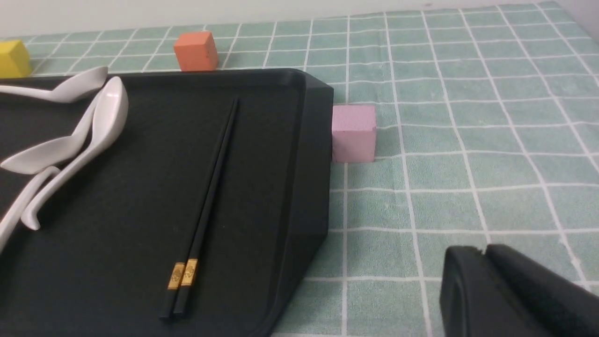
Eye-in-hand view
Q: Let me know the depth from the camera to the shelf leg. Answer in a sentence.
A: This image doesn't seem to have a shelf leg in it.
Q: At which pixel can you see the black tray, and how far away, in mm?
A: 140,262, 295 mm
